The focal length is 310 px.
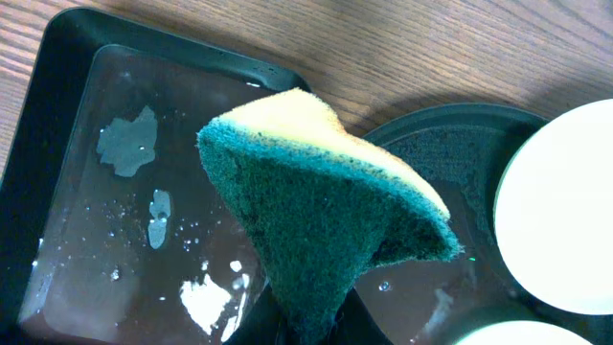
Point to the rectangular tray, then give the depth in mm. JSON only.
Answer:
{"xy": [66, 192], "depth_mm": 244}

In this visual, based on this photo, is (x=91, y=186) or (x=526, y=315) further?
(x=526, y=315)

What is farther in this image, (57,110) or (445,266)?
(445,266)

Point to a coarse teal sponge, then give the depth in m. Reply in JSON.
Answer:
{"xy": [326, 220], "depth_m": 0.061}

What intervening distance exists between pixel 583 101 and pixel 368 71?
21.9 centimetres

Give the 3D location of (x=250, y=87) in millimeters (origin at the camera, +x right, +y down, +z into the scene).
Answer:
(-51, -72, 261)

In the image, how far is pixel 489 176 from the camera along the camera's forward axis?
28.4 centimetres

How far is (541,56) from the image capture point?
0.970 feet

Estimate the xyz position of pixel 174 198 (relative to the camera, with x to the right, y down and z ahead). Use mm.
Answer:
(-111, 21, 254)

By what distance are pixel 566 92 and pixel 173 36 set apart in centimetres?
35.9

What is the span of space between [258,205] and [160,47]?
0.771ft

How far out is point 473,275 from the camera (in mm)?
284

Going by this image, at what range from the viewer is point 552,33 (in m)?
0.296

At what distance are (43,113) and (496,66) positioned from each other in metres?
0.378

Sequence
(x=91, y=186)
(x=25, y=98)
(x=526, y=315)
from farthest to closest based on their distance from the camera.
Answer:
1. (x=526, y=315)
2. (x=91, y=186)
3. (x=25, y=98)

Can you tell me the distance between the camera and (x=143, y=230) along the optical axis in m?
0.251

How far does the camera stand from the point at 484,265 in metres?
0.285

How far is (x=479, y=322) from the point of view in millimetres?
286

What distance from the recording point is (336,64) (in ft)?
0.888
